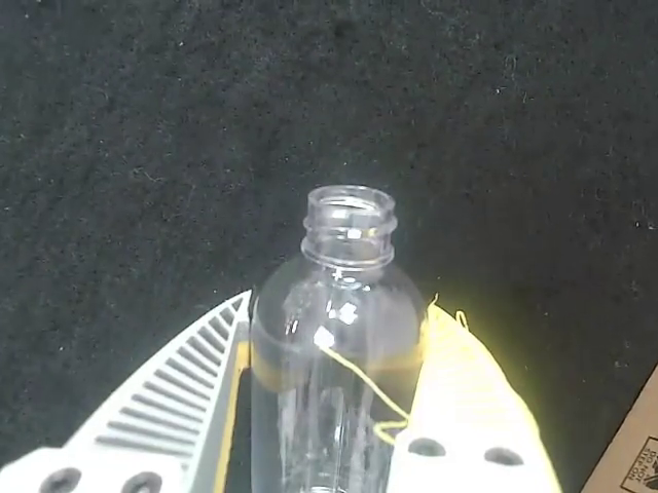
Kindly provide the distance between the point at <22, 175> and the point at <105, 108>.
(A) 58 millimeters
(B) 39 millimeters
B
Is the point at <22, 175> more distant from the camera than 100 millimeters?
(A) No
(B) Yes
B
So how far away from us is the point at <606, 225> in this picture?
(A) 667 millimeters
(B) 1216 millimeters
(C) 200 millimeters
(D) 365 millimeters
C
Checking: how far is the point at <275, 16> from my camera right now?
(A) 196 millimeters
(B) 320 millimeters
A
Is the separation between the point at <522, 292> and the camera under 90 millimeters?
(A) Yes
(B) No
B
